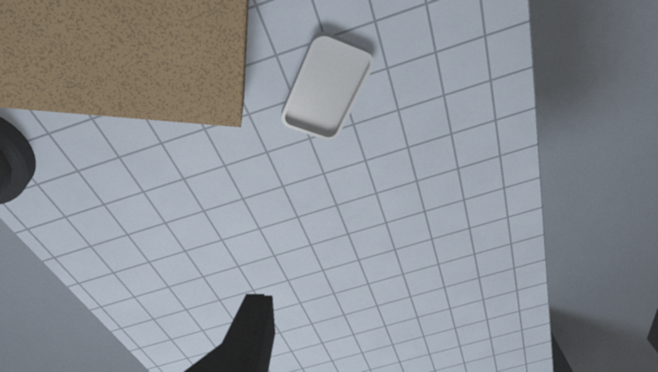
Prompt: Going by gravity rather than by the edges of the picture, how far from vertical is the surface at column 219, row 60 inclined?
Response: About 90 deg

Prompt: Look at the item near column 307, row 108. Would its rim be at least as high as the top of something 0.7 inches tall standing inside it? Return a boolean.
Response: False

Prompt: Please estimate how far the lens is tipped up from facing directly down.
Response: About 37 deg

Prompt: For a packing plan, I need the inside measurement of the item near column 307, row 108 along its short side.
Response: About 1.9 inches

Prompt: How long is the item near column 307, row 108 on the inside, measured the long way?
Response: About 3.1 inches

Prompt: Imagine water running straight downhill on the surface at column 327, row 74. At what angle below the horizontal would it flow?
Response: About 0 deg

